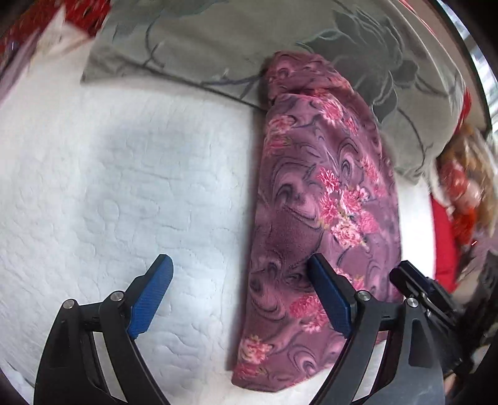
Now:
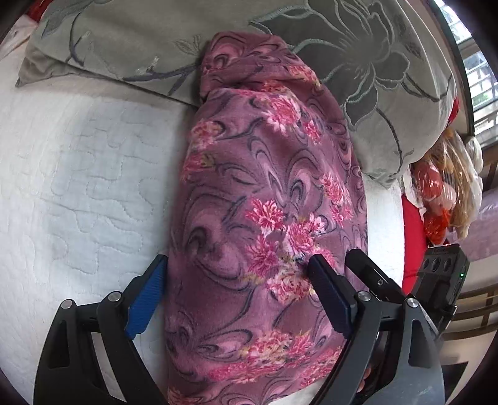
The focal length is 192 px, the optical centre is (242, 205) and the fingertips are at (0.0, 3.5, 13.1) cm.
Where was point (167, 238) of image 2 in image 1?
[252, 201]
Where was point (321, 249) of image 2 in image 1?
[366, 212]
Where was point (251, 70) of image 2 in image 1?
[307, 81]
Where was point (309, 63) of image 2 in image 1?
[343, 74]
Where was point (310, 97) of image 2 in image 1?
[347, 101]
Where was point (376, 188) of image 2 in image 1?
[405, 182]
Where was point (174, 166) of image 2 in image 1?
[251, 150]
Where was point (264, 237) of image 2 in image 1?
[328, 194]
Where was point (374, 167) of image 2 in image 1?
[401, 162]
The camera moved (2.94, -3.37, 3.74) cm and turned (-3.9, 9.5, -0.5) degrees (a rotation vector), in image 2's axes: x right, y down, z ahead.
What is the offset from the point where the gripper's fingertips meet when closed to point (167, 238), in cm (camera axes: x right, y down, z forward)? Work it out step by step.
Match in image 1: (252, 201)
Lens distortion: too large to triangulate
Depth ~ 11.5 cm
Right of the camera ~ -4.8 cm
Down from the camera ~ 2.1 cm
From the fingertips = (right, down, depth) - fingertips = (-4.8, 2.1, 11.5) - (0.0, 3.5, 13.1) = (-4.8, -1.4, -1.6) cm
Would closing now pinch that exact spot? maybe
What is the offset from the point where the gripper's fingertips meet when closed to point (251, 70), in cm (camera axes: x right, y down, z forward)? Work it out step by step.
Match in image 1: (307, 81)
Lens distortion: too large to triangulate
Depth ~ 12.2 cm
Right of the camera ~ 0.7 cm
Down from the camera ~ -10.3 cm
From the fingertips = (right, down, depth) - fingertips = (0.7, -10.3, 12.2) - (0.0, 3.5, 13.1) = (0.7, -13.8, -0.9) cm
Would closing now pinch that exact spot? no
